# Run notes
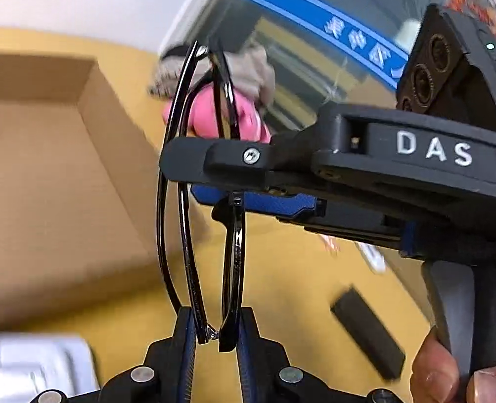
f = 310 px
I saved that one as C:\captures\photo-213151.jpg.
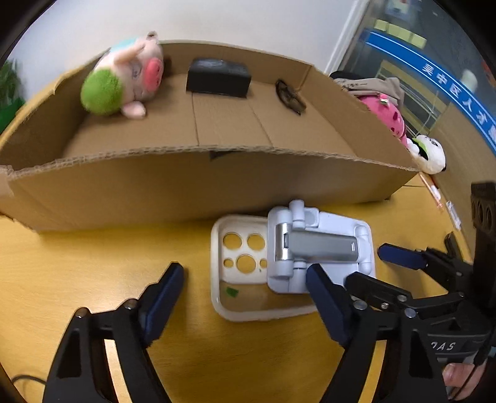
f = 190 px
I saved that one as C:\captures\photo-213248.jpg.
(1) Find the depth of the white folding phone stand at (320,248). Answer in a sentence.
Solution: The white folding phone stand at (320,248) sits about 12.1 cm away.
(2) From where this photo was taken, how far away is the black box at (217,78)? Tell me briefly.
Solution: 23.8 cm.
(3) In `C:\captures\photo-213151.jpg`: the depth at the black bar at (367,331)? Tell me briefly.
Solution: Around 39.7 cm.
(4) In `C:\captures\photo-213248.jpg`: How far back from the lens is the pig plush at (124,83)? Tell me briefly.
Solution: Roughly 14.8 cm from the viewpoint.
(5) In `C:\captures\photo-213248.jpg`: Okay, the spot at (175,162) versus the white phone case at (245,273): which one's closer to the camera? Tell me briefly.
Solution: It looks like the spot at (175,162) is nearer.
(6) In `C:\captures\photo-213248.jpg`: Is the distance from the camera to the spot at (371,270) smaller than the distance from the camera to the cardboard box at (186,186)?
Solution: Nope.
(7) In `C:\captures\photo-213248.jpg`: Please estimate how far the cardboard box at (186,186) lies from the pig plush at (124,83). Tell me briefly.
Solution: approx 18.3 cm
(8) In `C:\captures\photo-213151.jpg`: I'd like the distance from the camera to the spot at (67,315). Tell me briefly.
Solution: The depth is 19.6 cm.
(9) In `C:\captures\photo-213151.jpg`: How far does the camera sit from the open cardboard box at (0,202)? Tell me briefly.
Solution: About 21.9 cm.
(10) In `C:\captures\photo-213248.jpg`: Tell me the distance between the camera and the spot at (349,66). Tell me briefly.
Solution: It's 70.0 cm away.
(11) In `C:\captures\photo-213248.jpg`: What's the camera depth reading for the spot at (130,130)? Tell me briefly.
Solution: Close to 17.5 cm.
